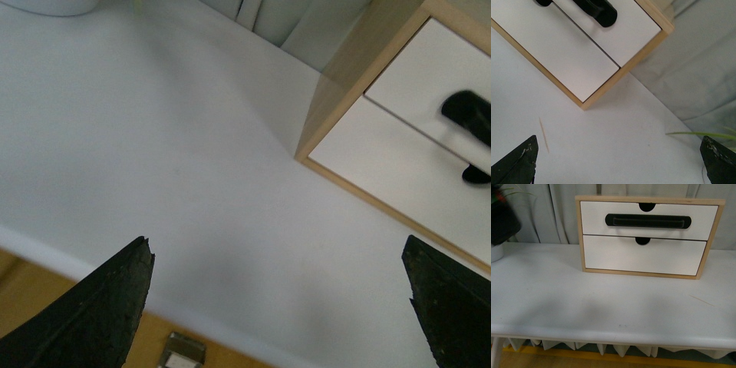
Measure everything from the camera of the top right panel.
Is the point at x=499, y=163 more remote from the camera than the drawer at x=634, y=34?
no

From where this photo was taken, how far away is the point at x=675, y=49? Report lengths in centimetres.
53.2 cm

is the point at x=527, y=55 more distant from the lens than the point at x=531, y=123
yes

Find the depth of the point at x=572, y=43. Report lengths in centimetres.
30.7 cm

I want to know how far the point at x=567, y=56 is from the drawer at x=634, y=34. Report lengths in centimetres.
11.5 cm

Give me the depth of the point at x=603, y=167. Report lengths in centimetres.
32.6 cm

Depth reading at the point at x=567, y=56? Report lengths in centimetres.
32.1 cm

